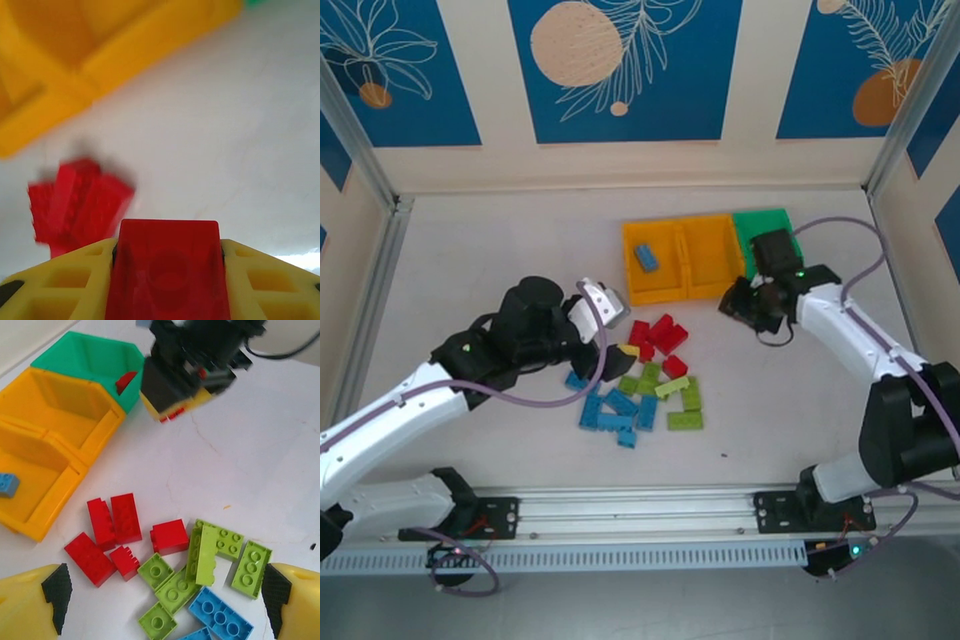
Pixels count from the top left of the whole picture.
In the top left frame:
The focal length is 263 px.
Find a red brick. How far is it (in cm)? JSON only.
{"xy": [167, 277], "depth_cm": 7.6}
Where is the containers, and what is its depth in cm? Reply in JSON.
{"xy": [112, 57], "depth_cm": 16.6}
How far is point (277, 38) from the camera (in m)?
0.166
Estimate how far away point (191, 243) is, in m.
0.080
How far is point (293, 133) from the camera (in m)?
0.171
